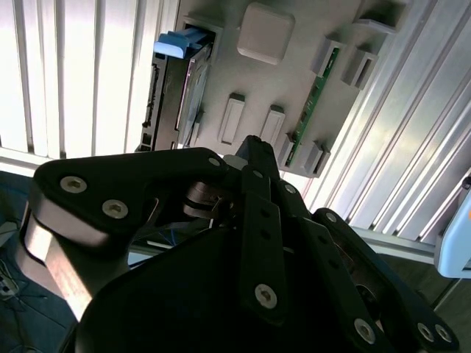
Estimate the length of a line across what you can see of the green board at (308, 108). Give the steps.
Real size ≈ 12.6 cm
Opposite edges: (286, 160), (335, 48)
Size in the image = √((335 - 286)² + (160 - 48)²) = 122 px
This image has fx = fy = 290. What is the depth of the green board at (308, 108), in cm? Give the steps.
Depth = focal length · real size / size in the image = 290 · 12.6 / 122 = 30.0 cm
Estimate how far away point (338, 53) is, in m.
0.283
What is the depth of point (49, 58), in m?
0.312
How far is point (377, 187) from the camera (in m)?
0.388
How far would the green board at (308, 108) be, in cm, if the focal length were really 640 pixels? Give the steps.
Depth = focal length · real size / size in the image = 640 · 12.6 / 122 = 66.1 cm
